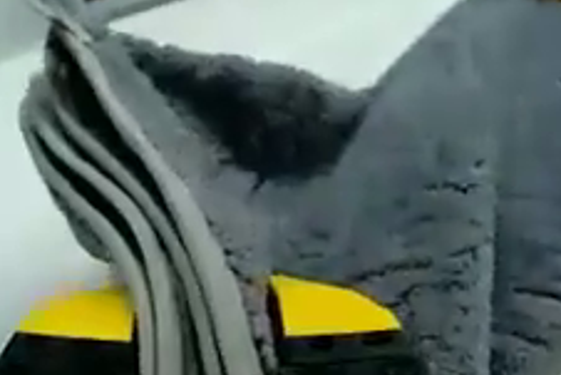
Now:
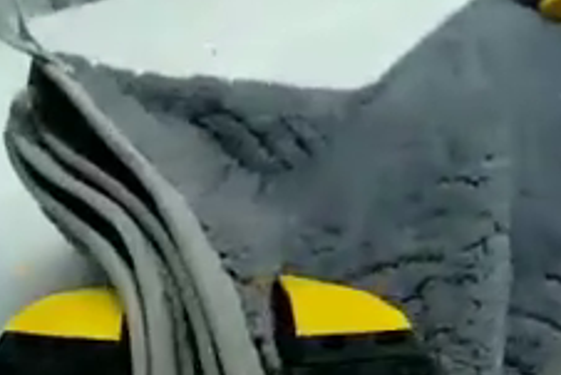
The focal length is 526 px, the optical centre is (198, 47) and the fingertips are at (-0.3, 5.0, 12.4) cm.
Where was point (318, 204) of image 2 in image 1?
[308, 208]
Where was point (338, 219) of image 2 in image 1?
[327, 224]
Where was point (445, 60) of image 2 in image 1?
[438, 61]
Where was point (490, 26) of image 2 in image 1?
[483, 21]
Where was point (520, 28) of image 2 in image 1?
[514, 18]
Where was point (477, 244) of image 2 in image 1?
[465, 251]
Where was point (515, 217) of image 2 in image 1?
[499, 224]
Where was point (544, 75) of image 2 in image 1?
[537, 65]
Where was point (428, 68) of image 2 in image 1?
[422, 69]
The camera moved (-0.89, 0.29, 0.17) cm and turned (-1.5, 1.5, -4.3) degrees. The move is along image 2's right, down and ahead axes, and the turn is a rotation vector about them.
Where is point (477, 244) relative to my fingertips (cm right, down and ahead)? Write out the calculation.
Same point in image 1: (465, 251)
Lens distortion: too large to triangulate
Depth by eye ≈ 14.0 cm
Right of the camera ≈ 8.8 cm
Down from the camera ≈ 6.2 cm
Offset = (right, down, depth) − fingertips = (8.8, 6.2, 14.0) − (-0.3, 5.0, 12.4) = (9.1, 1.2, 1.6) cm
Would closing now pinch that exact spot? no
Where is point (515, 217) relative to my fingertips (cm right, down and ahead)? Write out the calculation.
Same point in image 1: (499, 224)
Lens distortion: too large to triangulate
Depth by eye ≈ 14.6 cm
Right of the camera ≈ 10.6 cm
Down from the camera ≈ 5.7 cm
Offset = (right, down, depth) − fingertips = (10.6, 5.7, 14.6) − (-0.3, 5.0, 12.4) = (10.9, 0.7, 2.2) cm
Would closing now pinch that exact spot? no
